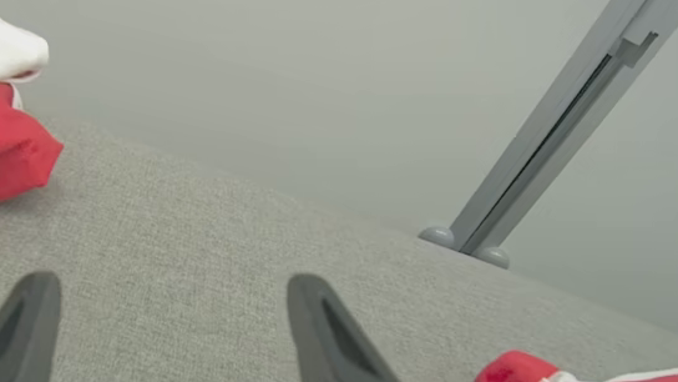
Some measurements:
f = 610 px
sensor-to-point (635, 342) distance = 16.4 in
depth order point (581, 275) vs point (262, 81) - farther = point (581, 275)
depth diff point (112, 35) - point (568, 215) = -5.1 in
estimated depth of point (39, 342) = 3.2 in
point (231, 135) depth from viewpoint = 27.0 in
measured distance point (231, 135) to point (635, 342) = 17.0 in
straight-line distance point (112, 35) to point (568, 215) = 21.2 in
